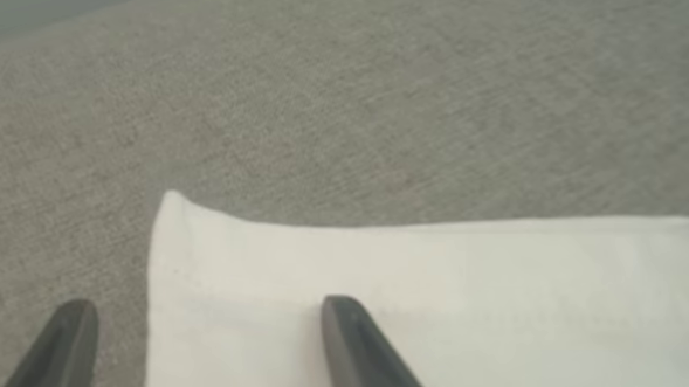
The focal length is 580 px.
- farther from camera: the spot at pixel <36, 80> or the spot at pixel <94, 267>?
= spot at pixel <36, 80>
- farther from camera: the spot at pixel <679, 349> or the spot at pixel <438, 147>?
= spot at pixel <438, 147>
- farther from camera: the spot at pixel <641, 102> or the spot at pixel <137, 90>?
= spot at pixel <641, 102>
